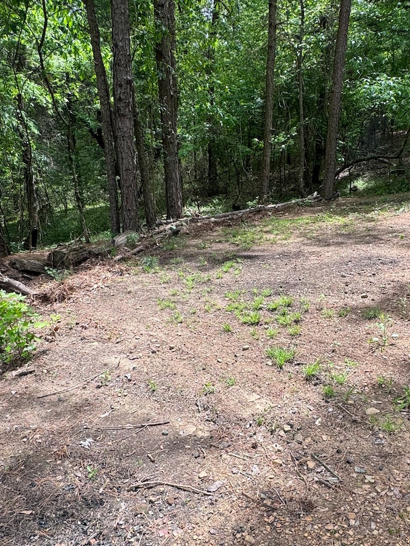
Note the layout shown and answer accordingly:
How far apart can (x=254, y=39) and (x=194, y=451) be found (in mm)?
16045

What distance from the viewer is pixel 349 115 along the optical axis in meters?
15.2

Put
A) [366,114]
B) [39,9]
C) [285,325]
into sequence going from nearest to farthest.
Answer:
[285,325], [39,9], [366,114]

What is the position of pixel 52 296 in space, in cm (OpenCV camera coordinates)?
(-226, 40, 618)

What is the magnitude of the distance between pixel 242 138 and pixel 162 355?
52.2 feet

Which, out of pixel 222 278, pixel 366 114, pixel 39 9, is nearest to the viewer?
pixel 222 278

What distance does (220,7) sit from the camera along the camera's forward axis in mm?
17309

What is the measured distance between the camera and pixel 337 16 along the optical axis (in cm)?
1425

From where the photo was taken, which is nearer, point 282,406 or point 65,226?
point 282,406

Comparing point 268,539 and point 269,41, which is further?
point 269,41

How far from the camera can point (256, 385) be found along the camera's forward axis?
345 cm

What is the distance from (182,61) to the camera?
37.0 ft

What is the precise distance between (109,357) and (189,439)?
1.63 metres

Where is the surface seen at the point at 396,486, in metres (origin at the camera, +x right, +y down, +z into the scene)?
(1.17, 1.31, 2.22)

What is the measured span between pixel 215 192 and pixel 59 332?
1699cm

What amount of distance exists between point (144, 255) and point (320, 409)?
606 cm

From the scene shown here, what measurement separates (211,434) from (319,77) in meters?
15.4

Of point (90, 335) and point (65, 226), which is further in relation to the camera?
point (65, 226)

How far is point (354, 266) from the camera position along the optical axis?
6.15 m

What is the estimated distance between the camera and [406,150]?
17.4 metres

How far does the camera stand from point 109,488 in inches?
99.6

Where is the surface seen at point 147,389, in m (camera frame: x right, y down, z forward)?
(-0.52, 1.09, 3.59)

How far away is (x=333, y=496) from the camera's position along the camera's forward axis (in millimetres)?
2247
